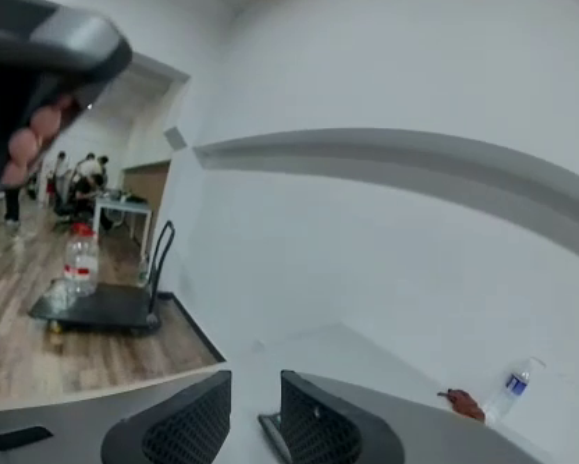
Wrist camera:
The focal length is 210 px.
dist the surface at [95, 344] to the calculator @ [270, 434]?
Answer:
My estimate is 122cm.
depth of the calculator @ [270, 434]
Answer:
Approximately 22cm.
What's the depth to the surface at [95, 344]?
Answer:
Close to 74cm.
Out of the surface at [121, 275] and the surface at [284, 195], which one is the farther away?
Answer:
The farther one is the surface at [121, 275].
